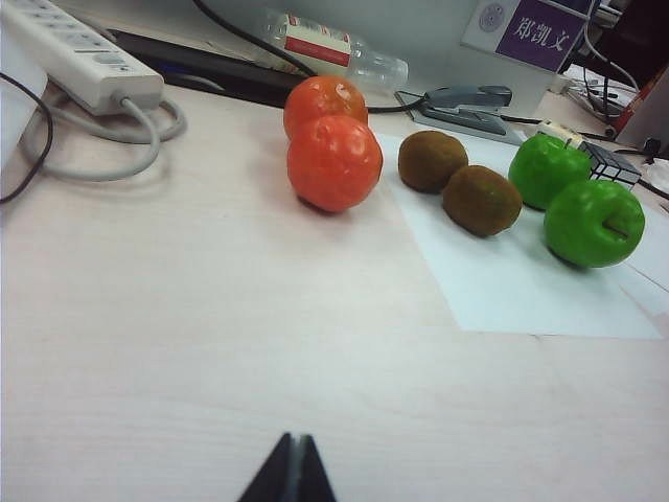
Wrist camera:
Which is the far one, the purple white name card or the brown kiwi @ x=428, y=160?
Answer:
The purple white name card.
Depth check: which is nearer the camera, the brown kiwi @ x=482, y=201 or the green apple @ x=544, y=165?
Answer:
The brown kiwi.
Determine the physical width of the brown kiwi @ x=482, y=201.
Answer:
0.067 m.
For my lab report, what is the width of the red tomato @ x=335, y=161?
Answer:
0.073 m.
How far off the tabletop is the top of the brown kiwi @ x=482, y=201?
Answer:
0.049 m.
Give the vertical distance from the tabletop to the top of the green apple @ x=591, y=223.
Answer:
0.077 m.
